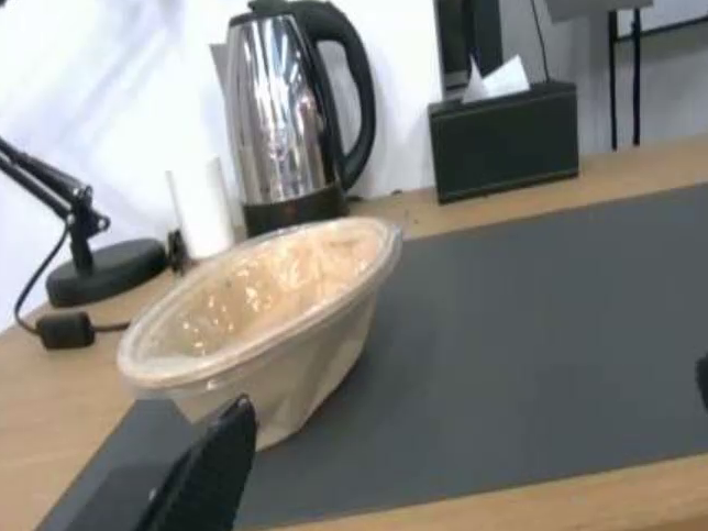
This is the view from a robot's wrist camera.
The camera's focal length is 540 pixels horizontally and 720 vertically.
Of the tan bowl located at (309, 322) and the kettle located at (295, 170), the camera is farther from the kettle.
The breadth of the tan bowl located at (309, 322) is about 12.8 centimetres.
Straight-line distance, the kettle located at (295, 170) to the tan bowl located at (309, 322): 47.8 centimetres.
